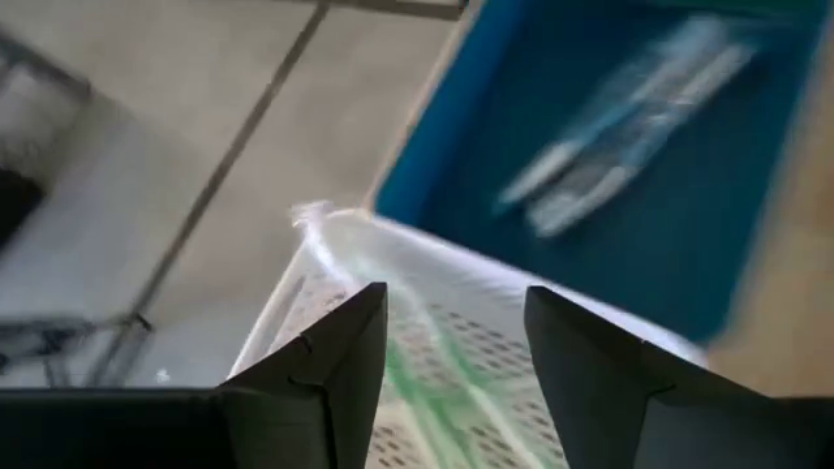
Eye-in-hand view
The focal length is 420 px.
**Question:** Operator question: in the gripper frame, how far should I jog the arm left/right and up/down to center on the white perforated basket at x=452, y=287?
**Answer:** 0.006 m to the right / 0.038 m down.

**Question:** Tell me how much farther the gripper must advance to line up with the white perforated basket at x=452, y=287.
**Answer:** 0.090 m.

